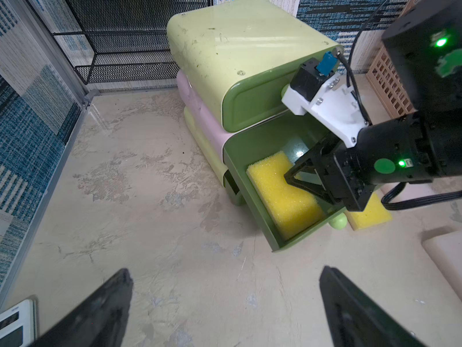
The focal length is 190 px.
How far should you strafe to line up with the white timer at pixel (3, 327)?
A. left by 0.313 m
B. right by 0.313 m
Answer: A.
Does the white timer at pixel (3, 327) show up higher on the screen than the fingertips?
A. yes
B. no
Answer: B.
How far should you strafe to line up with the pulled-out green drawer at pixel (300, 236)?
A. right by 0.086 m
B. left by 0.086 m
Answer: A.
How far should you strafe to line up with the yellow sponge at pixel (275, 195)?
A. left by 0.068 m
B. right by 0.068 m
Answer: B.
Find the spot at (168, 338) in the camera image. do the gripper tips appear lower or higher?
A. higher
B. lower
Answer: A.
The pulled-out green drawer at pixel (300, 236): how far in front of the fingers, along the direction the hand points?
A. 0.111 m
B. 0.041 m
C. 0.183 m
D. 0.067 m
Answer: A.
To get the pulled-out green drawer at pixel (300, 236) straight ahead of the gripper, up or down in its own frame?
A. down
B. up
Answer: A.
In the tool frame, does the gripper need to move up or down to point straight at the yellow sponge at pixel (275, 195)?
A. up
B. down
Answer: B.
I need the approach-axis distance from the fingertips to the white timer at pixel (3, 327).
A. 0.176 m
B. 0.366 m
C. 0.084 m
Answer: C.
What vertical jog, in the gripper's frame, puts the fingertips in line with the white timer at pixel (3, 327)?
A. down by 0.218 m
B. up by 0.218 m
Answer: A.
